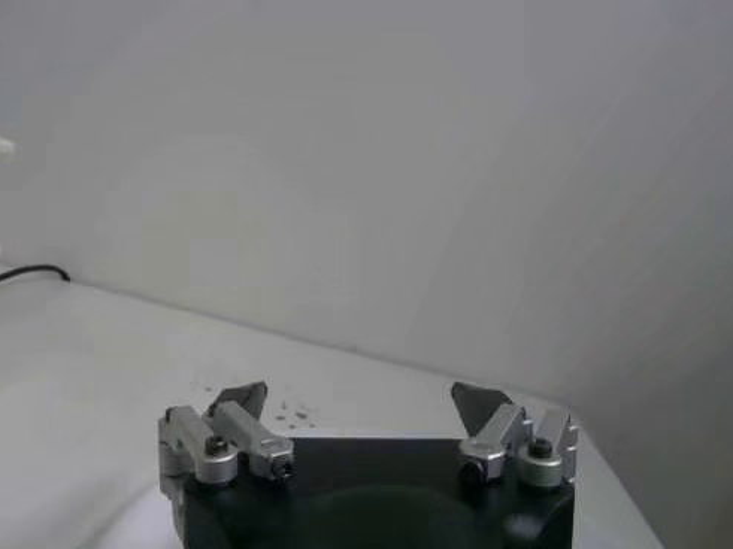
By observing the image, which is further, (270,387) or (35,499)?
(270,387)

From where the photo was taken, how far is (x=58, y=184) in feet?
1.806

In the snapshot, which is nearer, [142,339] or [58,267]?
[142,339]

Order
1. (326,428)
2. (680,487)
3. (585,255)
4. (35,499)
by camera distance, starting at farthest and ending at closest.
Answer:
(680,487), (585,255), (326,428), (35,499)

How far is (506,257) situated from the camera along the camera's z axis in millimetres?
525

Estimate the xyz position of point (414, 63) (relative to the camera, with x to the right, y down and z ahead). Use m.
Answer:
(0.046, -0.206, 0.488)

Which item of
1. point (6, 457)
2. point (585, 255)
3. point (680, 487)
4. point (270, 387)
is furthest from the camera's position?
point (680, 487)

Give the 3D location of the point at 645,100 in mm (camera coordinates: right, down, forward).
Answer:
(260, -162, 477)

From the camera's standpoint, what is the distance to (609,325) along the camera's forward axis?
53.3 centimetres

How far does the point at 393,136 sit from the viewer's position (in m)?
0.506

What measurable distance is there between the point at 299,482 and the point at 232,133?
1.480 ft

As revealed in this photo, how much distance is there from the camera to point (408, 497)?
5.35 inches

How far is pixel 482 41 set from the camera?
18.82 inches

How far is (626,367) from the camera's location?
543 mm

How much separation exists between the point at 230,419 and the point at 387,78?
16.35 inches

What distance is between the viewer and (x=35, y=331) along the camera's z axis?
1.457ft

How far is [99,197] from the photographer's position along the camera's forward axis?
55.0cm

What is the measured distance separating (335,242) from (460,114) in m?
0.182

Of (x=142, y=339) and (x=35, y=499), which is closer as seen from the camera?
(x=35, y=499)

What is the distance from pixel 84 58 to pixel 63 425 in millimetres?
399

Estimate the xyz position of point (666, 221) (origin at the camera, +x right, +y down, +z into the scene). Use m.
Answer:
(0.294, -0.052, 0.501)

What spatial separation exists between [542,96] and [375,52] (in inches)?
6.56

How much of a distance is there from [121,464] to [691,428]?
56.9 centimetres
